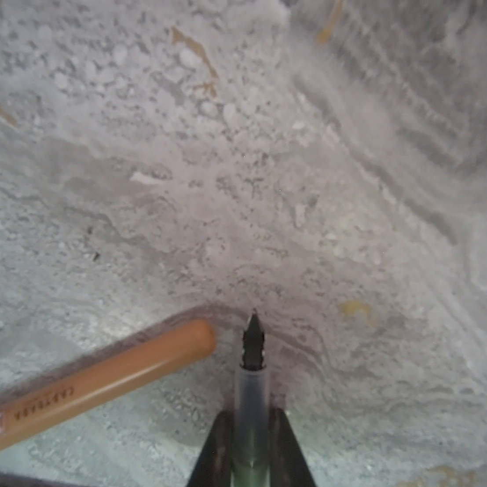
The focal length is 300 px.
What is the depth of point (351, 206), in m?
0.079
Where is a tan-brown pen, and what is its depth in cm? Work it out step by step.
Position in the image: (156, 358)
Edges: (32, 392), (48, 427)
Span in the image = sqrt((48 - 32)**2 + (427 - 392)**2) = 38 px
Actual span ~ 1.1 cm
Distance from the camera = focal length * actual span / span in the image = 300 * 1.1 / 38 = 8.7 cm
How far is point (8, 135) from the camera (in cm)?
7.6
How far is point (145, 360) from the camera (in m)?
0.084
